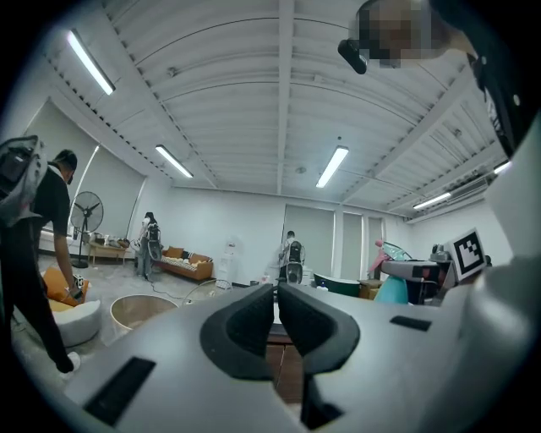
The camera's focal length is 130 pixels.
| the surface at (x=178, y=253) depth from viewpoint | 3.10 m |
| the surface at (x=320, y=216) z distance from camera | 3.60 m |
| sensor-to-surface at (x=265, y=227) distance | 3.45 m |
